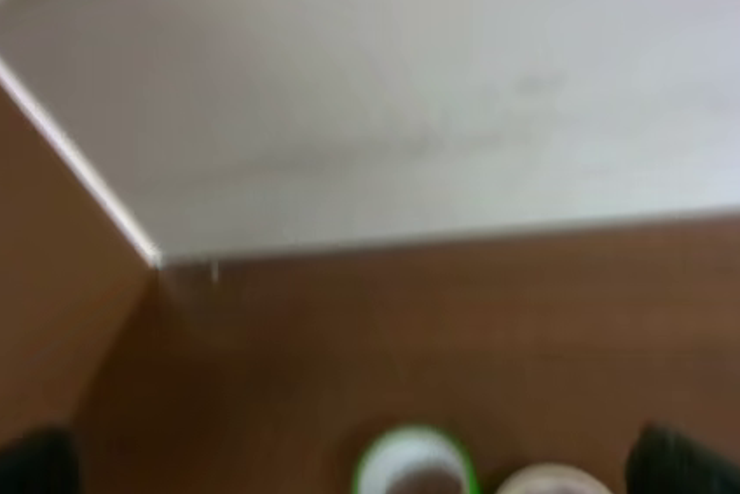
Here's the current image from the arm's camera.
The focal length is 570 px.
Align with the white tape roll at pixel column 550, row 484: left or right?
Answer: Right
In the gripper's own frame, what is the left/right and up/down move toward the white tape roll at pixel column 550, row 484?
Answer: Right 0.139 metres / down 0.257 metres
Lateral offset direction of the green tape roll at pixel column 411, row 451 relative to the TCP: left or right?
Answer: Right
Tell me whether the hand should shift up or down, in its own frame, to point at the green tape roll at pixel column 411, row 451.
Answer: Down
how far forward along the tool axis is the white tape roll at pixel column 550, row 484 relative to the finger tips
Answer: 0.220 metres
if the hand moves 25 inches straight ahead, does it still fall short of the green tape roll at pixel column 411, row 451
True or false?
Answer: False
